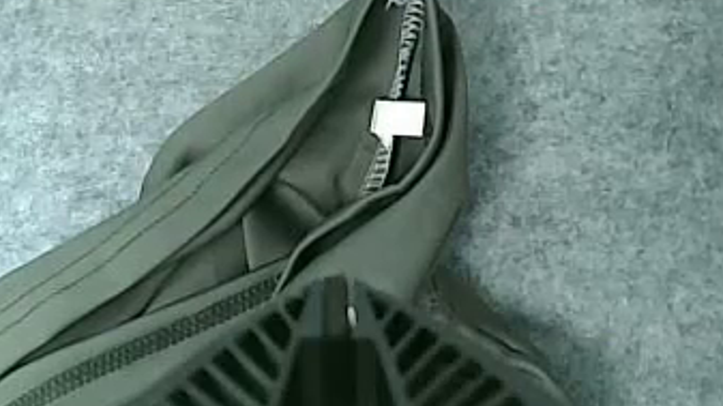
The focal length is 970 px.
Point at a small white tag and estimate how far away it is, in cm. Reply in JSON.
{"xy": [393, 117], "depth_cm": 30.3}
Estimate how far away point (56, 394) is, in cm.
29.1
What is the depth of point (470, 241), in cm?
32.2
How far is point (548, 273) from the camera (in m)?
0.32
